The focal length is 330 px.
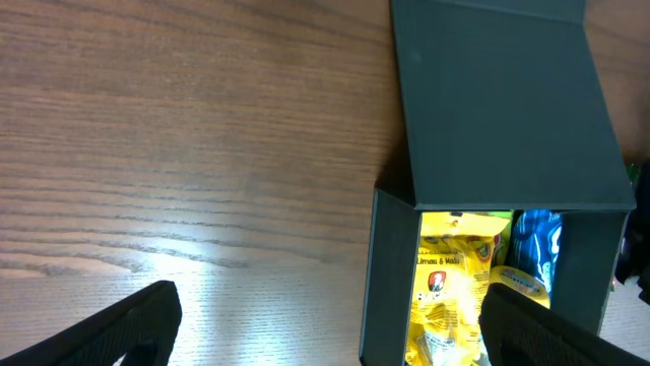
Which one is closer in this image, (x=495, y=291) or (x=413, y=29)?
(x=495, y=291)

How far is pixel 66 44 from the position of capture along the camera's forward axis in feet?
0.762

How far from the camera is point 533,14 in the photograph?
30.3 centimetres

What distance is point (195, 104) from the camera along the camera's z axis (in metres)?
0.258

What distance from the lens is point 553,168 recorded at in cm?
26.1

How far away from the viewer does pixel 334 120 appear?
284 mm

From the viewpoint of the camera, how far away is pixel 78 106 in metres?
0.241

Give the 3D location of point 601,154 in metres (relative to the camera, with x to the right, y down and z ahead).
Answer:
(0.230, -0.025, 0.274)

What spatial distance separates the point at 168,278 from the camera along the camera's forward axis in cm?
28.0

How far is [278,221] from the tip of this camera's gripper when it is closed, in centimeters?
20.0

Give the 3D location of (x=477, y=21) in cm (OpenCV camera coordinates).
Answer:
(13.0, -14.1, 28.6)

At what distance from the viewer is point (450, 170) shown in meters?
0.238

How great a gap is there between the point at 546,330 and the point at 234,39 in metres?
0.264

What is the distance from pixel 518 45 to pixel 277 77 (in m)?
0.213

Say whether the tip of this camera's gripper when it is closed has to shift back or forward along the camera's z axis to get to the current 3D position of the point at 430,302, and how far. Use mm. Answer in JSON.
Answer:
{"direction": "forward", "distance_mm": 168}

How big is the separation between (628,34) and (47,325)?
600 mm

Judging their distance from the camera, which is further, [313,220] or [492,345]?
[313,220]

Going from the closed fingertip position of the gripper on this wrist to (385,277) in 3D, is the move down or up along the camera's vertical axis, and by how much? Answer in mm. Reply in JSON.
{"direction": "down", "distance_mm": 47}

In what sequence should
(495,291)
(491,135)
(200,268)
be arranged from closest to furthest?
(495,291) → (491,135) → (200,268)

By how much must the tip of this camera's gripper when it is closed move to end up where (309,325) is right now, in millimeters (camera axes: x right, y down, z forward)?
(-18, 104, 223)

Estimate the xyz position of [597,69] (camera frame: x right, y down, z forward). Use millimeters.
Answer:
(274, -116, 332)

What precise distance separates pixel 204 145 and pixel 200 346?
0.182 meters

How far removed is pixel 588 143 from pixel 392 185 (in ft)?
0.546

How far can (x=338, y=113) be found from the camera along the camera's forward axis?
0.931ft

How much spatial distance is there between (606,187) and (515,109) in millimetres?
98

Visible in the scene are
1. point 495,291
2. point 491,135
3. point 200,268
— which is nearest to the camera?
point 495,291

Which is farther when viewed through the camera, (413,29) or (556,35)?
(556,35)
